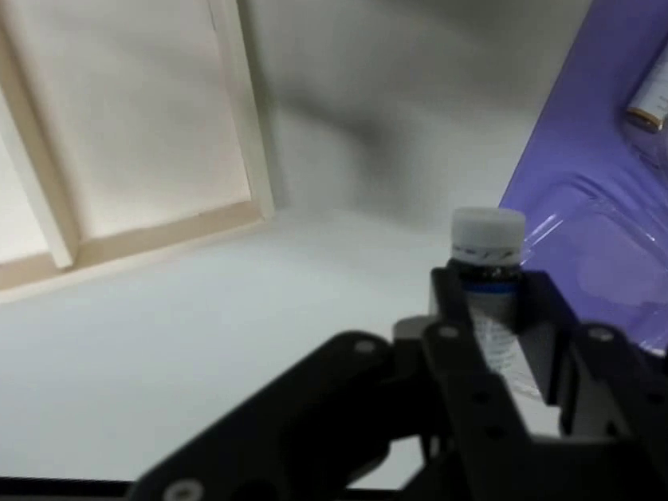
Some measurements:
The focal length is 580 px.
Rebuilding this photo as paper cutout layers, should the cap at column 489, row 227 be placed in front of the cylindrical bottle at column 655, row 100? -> yes
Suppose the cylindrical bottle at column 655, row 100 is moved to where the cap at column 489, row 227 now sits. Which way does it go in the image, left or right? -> left
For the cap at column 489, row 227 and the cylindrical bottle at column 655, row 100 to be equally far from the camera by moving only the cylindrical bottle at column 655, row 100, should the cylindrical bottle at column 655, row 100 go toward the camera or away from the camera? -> toward the camera
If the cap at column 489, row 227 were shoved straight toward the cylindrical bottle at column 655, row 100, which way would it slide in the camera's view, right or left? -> right
